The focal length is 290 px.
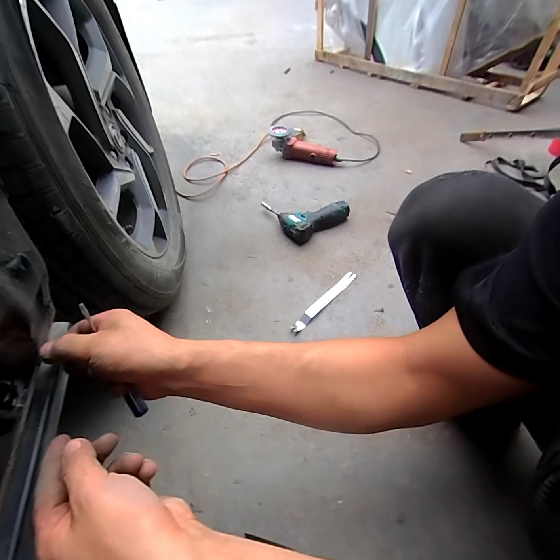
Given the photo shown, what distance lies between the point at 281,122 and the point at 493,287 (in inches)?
56.78

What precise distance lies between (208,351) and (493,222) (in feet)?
0.869

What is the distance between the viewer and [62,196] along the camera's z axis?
1.045 ft

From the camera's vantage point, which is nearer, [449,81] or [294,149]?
[294,149]

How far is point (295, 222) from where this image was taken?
84.2 centimetres

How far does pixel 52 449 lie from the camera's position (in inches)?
9.25

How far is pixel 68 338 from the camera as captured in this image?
9.71 inches

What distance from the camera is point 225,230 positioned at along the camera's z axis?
92.6 centimetres

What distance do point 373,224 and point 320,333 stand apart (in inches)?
16.76

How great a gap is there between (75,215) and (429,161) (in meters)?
1.281

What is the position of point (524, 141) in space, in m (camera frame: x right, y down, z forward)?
(0.962, -0.545, 1.144)

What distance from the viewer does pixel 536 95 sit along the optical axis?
1391mm

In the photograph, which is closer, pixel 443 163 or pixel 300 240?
pixel 300 240

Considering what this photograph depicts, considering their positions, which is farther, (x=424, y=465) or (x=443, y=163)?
(x=443, y=163)

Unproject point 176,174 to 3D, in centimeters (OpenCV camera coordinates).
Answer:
(-37.6, -38.2, 105.6)

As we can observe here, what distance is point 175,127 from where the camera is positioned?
1323 mm

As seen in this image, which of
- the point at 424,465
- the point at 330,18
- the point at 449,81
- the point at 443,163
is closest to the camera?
the point at 424,465

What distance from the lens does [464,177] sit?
0.261 m

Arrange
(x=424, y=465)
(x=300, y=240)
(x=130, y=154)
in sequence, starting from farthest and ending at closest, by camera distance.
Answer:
(x=300, y=240), (x=130, y=154), (x=424, y=465)

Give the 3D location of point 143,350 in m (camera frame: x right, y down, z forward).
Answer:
(-0.115, 0.059, 0.244)

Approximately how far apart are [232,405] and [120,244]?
0.281 metres

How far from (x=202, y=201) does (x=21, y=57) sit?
71.7 cm

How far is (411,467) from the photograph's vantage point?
1.626 ft
